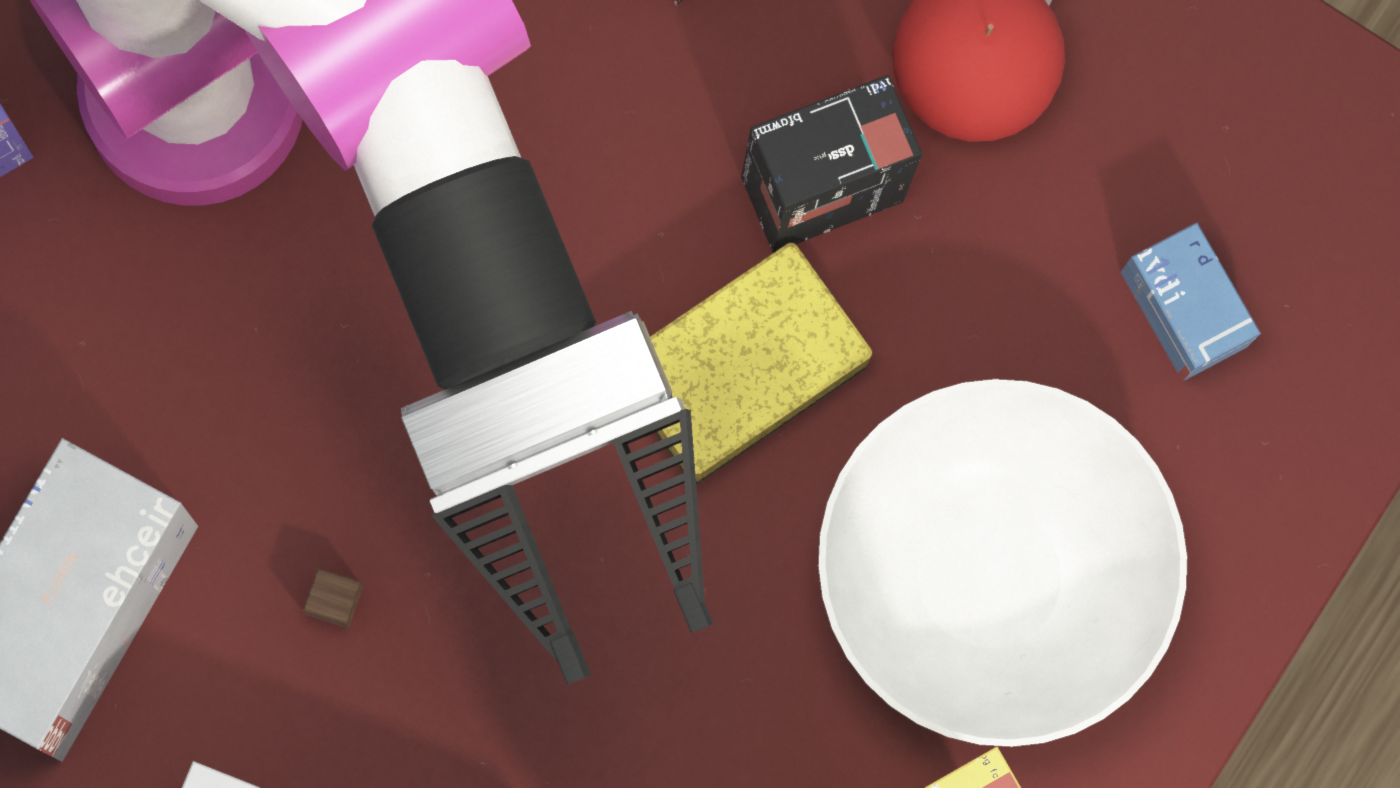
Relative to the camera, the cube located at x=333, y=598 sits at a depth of 5.2 ft.
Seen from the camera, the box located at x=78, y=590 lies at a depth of 5.0 ft.
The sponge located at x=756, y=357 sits 5.2 ft from the camera.
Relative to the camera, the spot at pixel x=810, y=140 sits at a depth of 5.1 ft.
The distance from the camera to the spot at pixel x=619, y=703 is 5.2 ft.
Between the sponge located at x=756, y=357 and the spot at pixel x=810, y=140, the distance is 0.4 ft.
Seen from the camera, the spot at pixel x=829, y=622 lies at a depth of 5.3 ft.
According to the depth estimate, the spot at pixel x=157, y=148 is 5.3 ft from the camera.
